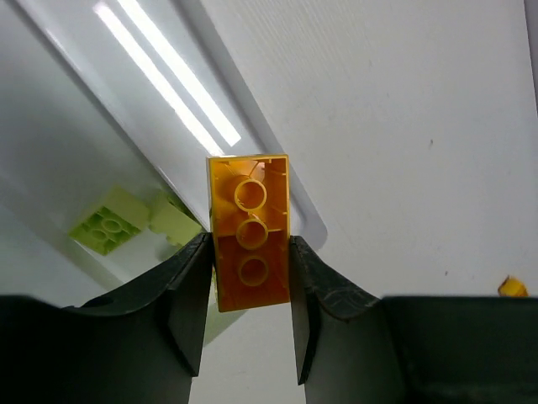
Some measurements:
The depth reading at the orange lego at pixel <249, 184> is 5 inches.
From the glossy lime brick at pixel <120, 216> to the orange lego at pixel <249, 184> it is 5 inches.
